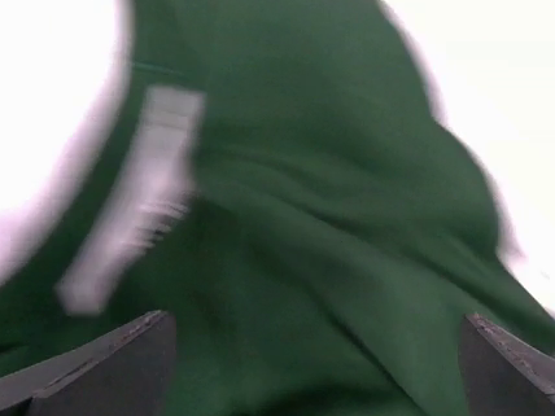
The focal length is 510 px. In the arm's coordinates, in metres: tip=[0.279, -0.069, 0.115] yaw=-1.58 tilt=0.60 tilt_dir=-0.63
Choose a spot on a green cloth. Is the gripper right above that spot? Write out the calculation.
Green cloth: at (305, 210)
Where the gripper would land: (247, 228)
Gap right in the image: about 0.027 m
Gap up in the image: about 0.005 m
Image right, in the arm's axes = (cos(yaw), sin(yaw)) = (cos(-1.58), sin(-1.58)) = (-0.009, -1.000)
Image up, in the arm's axes = (-sin(yaw), cos(yaw)) = (1.000, -0.009)
Move = gap right * image right + gap up * image up = 0.027 * (-0.009, -1.000) + 0.005 * (1.000, -0.009) = (0.005, -0.027) m
Goal = tip + move = (0.279, -0.069) + (0.005, -0.027) = (0.284, -0.096) m
Length of the move = sqrt(0.005^2 + (-0.027)^2) = 0.027 m
Lined up (within 0.02 m)? 0.027 >= 0.02, so no
